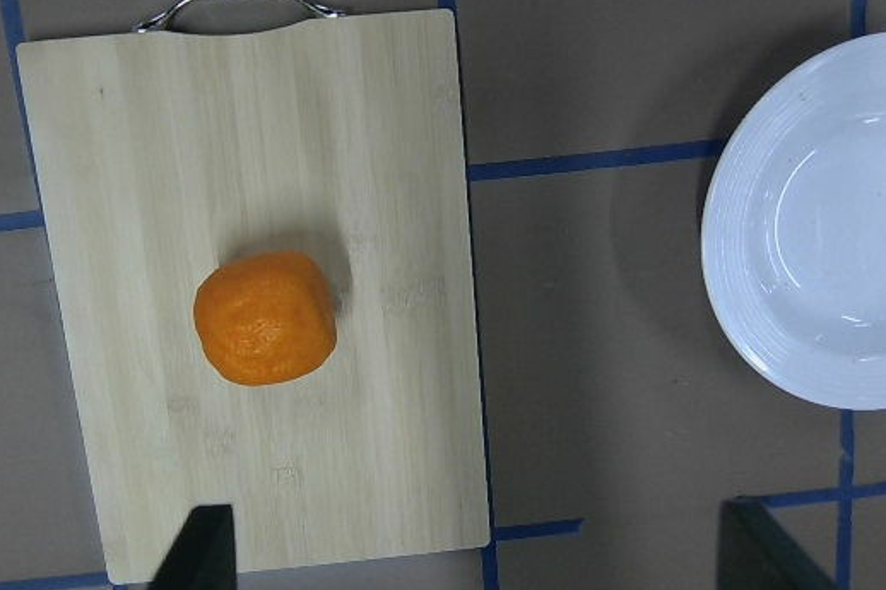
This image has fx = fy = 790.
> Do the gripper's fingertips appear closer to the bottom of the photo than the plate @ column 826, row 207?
Yes
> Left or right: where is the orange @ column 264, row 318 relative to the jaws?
Left
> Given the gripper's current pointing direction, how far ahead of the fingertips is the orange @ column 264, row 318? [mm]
Approx. 244 millimeters
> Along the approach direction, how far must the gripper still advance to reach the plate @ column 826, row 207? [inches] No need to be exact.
Approx. 13 inches
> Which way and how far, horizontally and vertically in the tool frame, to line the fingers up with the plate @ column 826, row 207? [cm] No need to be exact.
24 centimeters right, then 4 centimeters up
